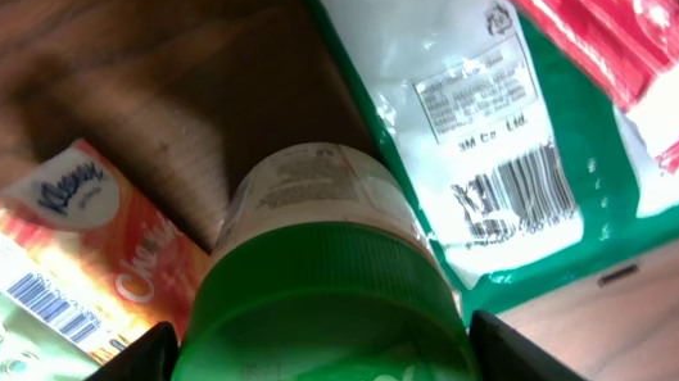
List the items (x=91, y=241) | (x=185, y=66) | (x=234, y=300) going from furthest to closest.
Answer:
(x=185, y=66) > (x=91, y=241) > (x=234, y=300)

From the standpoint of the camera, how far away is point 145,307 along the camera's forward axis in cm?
11.6

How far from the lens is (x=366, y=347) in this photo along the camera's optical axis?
0.077 m

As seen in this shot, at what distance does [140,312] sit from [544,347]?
178 millimetres

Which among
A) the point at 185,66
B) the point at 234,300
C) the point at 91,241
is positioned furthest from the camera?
the point at 185,66

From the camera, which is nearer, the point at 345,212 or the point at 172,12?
the point at 345,212

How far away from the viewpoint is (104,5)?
4.95 inches

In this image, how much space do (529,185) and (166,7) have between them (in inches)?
5.24

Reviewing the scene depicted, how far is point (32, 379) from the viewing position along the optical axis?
0.500ft

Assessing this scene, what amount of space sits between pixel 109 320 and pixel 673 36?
175 millimetres

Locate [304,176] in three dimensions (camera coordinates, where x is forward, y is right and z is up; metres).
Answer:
(0.116, -0.010, 0.004)

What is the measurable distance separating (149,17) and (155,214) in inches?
2.57

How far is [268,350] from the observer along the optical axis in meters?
0.076

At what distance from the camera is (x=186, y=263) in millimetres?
142

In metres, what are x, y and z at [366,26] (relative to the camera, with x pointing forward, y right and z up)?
(0.126, 0.008, 0.049)

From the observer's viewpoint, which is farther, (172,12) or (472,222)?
(472,222)

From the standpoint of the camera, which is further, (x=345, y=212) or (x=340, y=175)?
(x=340, y=175)

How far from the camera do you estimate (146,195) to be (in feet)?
0.499

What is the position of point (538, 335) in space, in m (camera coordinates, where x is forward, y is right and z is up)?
(0.194, 0.091, -0.067)

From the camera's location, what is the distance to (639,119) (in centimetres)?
13.1

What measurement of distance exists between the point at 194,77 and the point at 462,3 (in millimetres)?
86

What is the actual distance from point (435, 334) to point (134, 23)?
12.5 cm

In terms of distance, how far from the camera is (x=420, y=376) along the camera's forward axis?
8.0 cm
